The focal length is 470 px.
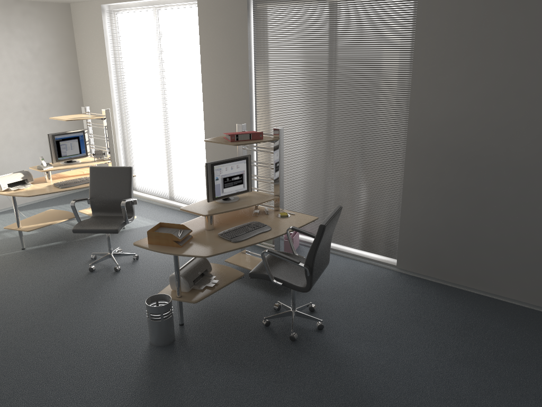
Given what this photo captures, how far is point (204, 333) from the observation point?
400cm

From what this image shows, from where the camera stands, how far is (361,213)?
5.24 m

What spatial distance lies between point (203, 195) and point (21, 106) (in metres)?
3.10

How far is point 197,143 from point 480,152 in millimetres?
3734

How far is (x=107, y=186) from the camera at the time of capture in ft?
17.3

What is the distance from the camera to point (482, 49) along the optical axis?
159 inches

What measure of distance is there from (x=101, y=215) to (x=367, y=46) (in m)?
3.42

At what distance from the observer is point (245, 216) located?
4.60 meters

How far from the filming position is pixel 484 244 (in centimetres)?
444

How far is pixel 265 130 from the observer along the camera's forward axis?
5.75 m

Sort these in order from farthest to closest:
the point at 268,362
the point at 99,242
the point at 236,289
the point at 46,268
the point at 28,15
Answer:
the point at 28,15
the point at 99,242
the point at 46,268
the point at 236,289
the point at 268,362

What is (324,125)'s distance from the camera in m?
5.24

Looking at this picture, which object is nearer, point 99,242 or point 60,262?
point 60,262

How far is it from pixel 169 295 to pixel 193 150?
3141mm

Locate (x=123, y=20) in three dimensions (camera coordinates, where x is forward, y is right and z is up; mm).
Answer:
(6994, -2204, 2717)

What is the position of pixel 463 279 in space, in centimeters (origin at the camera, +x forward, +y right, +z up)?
(465, 191, -75)

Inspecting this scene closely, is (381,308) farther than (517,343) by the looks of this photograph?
Yes

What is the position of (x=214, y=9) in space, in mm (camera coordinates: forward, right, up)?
(5668, -681, 2336)

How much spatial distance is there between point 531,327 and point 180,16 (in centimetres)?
545

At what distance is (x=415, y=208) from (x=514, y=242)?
0.95 metres

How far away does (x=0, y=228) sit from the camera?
6419 millimetres

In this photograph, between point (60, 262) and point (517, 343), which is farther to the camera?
point (60, 262)

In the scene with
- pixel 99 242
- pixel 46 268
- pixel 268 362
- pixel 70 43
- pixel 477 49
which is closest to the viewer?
pixel 268 362
